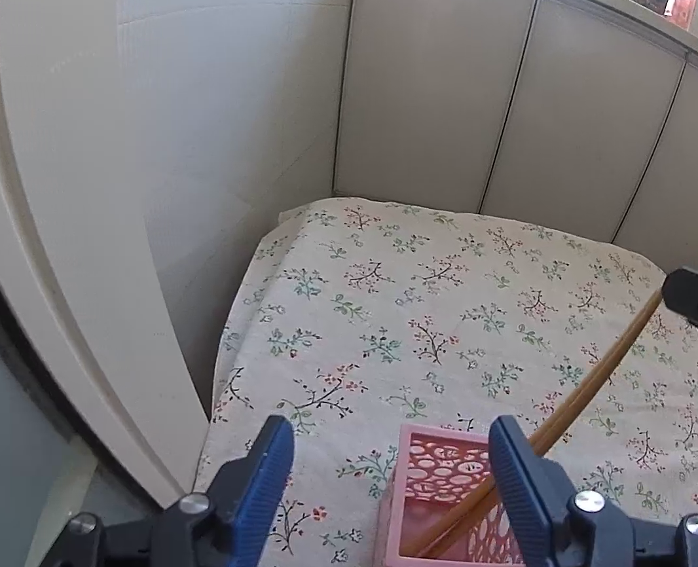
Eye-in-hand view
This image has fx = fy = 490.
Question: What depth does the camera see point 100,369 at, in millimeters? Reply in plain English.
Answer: From the lens, point 100,369 is about 139 mm away.

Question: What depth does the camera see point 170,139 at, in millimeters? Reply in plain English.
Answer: From the lens, point 170,139 is about 344 mm away.

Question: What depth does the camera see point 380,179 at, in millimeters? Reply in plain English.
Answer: From the lens, point 380,179 is about 1006 mm away.

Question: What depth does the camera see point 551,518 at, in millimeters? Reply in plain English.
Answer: From the lens, point 551,518 is about 57 mm away.

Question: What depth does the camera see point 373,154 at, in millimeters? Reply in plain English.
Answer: From the lens, point 373,154 is about 968 mm away.

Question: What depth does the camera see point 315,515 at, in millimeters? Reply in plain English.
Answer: From the lens, point 315,515 is about 240 mm away.

